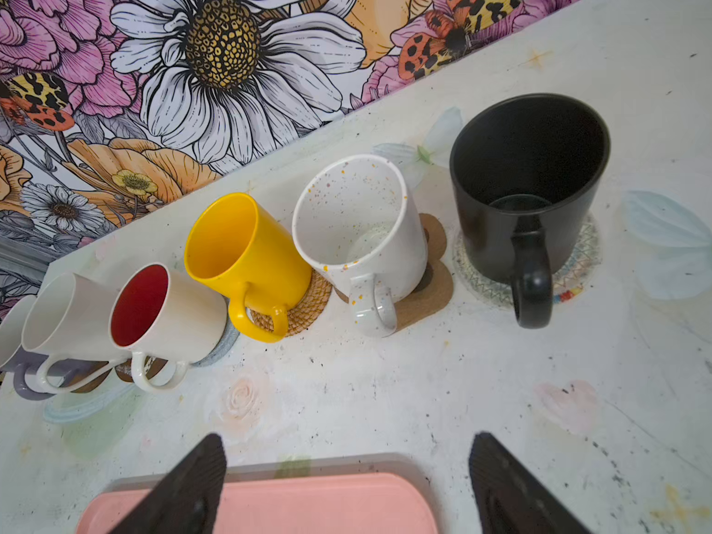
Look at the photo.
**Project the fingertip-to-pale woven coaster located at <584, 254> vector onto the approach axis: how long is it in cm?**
14.9

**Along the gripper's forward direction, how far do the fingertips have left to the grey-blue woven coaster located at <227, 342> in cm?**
22.0

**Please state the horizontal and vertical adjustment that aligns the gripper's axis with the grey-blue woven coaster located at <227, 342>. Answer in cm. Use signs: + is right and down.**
(-13.1, +13.4)

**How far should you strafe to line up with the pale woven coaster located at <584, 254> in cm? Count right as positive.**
+18.1

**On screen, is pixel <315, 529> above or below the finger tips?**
below

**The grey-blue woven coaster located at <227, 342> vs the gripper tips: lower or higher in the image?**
higher

